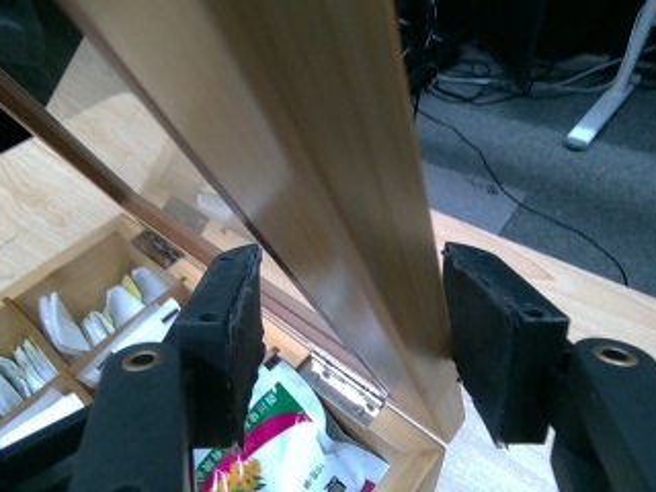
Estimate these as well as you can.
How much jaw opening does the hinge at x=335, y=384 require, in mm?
13 millimetres.

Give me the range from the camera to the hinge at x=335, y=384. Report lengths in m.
0.186 metres.

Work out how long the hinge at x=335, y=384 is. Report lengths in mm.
36 millimetres.

